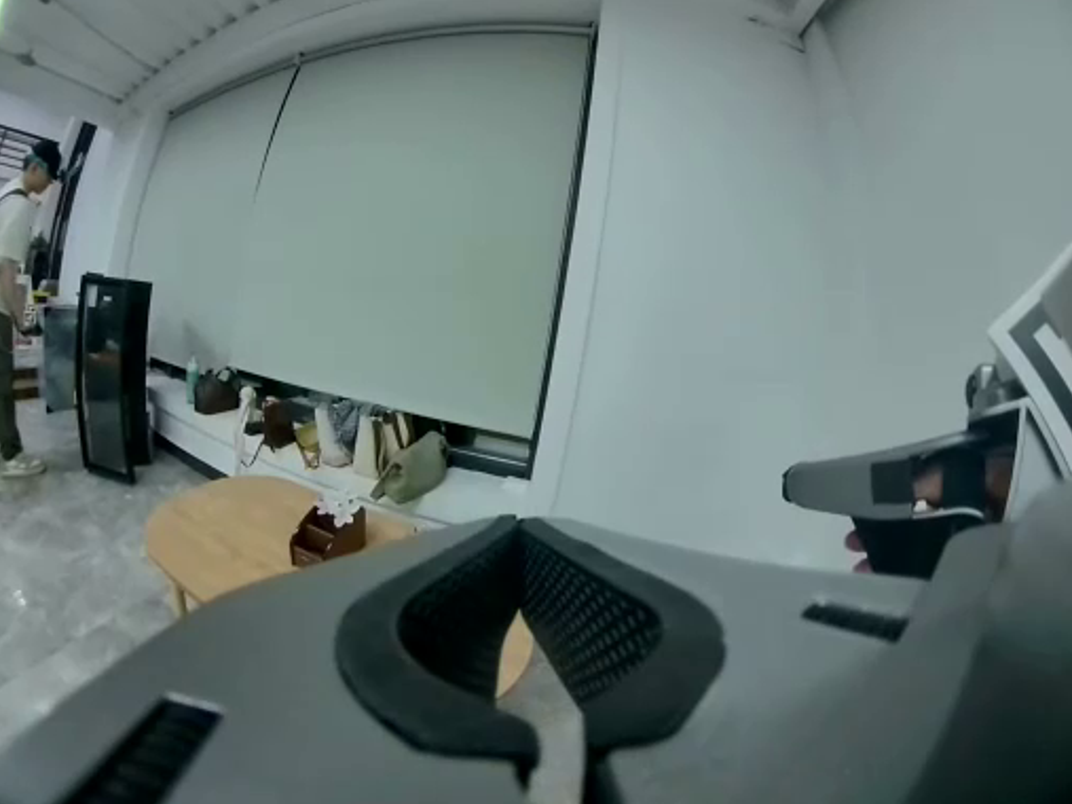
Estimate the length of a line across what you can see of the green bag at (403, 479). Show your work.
Real size ≈ 31.8 cm
Edges: (377, 498), (447, 449)
Size in pixels = √((447 - 377)² + (498 - 449)²) = 85 px
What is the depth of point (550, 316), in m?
1.24
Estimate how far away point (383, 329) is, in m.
1.30
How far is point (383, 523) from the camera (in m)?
0.80
